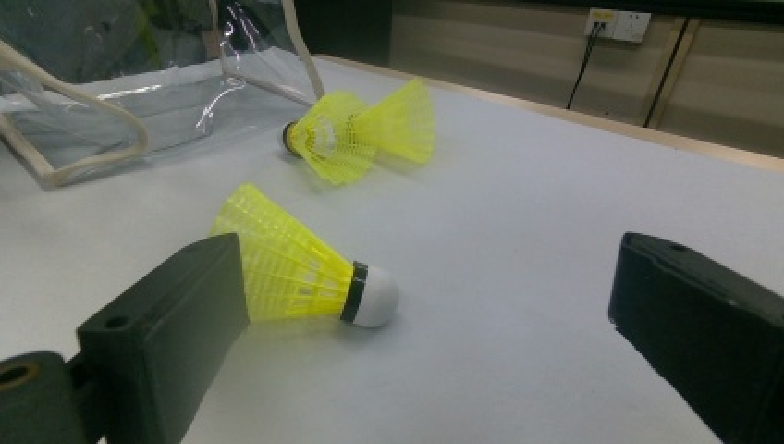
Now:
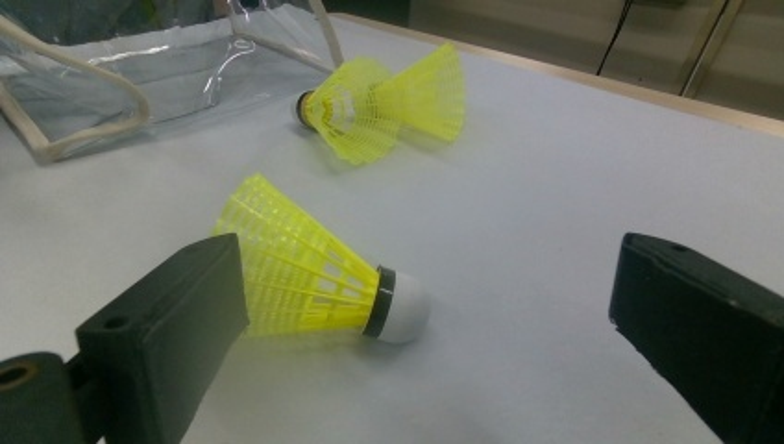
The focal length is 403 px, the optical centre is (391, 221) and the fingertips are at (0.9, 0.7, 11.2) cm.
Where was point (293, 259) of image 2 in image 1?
[279, 251]
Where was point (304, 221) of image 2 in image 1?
[289, 221]
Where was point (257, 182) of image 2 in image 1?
[249, 189]
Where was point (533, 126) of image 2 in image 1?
[497, 150]
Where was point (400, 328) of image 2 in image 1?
[372, 312]
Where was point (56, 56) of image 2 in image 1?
[69, 91]
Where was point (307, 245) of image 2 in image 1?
[292, 240]
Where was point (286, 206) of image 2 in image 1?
[274, 209]
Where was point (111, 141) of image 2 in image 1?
[111, 168]
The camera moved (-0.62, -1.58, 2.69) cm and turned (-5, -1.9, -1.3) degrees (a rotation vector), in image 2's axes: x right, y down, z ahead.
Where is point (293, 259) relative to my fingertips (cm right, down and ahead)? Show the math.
Match in image 1: (279, 251)
Lens distortion: small
With the camera's turn undone = (279, 251) rotated by (5, 1.9, 1.3) degrees = (293, 213)
Shift in y = 213 − 259 = -46 px
Pixels from centre = 213 − 221 = -8 px
Depth = (focal length × move down − pixels from centre × move ahead) / shift = (403 × (-1.58) − (-8) × 2.69) / (-46) = (-636.74 − (-21.52)) / (-46) = -615.22 / (-46) = 13.4 cm
Right of the camera = (x − centre x) × depth / focal length = (293 − 391) × 13.4 / 403 = -3.3 cm
Down from the camera = (y − centre y) × depth / focal length = (259 − 221) × 13.4 / 403 = 1.3 cm
From the fingertips = (right, down, depth) − fingertips = (-3.3, 1.3, 13.4) − (0.9, 0.7, 11.2) = (-4.2, 0.6, 2.2) cm
Would the fingertips close on that exact spot? no
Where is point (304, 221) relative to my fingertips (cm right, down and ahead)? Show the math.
Match in image 1: (289, 221)
Lens distortion: small
With the camera's turn undone = (289, 221) rotated by (5, 1.9, 1.3) degrees = (303, 184)
Shift in y = 184 − 221 = -37 px
Pixels from centre = 184 − 221 = -37 px
Depth = (focal length × move down − pixels from centre × move ahead) / shift = (403 × (-1.58) − (-37) × 2.69) / (-37) = (-636.74 − (-99.53)) / (-37) = -537.21 / (-37) = 14.5 cm
Right of the camera = (x − centre x) × depth / focal length = (304 − 391) × 14.5 / 403 = -3.1 cm
Down from the camera = (y − centre y) × depth / focal length = (221 − 221) × 14.5 / 403 = 0.0 cm
From the fingertips = (right, down, depth) − fingertips = (-3.1, 0.0, 14.5) − (0.9, 0.7, 11.2) = (-4.0, -0.7, 3.3) cm
Would the fingertips close on that exact spot? no
